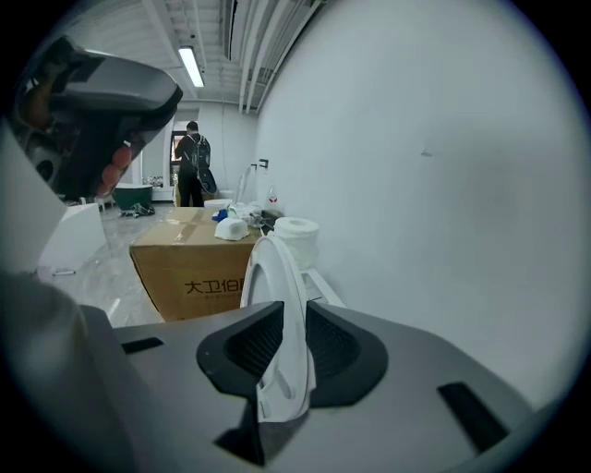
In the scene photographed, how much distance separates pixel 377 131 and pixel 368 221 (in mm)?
261

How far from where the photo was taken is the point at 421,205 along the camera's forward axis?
234 millimetres

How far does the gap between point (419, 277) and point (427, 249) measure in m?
0.062

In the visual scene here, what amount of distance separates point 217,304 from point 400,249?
802 millimetres

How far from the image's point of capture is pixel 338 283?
484 millimetres

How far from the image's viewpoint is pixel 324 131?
53.0cm

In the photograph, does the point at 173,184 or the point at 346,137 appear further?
the point at 173,184

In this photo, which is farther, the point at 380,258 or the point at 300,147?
the point at 300,147

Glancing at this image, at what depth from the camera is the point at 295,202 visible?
817 millimetres

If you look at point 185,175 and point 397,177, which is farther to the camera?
point 185,175

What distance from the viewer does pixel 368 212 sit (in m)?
0.366

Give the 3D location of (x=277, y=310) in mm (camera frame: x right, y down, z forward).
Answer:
(-14, 56, 97)

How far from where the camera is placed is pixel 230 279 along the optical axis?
1.958ft

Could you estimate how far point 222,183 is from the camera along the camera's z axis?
122.98 inches

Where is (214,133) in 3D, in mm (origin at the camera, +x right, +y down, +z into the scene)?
(-1986, -2476, 2642)

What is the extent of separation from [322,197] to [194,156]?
6.867 feet

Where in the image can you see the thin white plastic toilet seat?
(277, 268)

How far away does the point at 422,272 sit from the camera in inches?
9.12
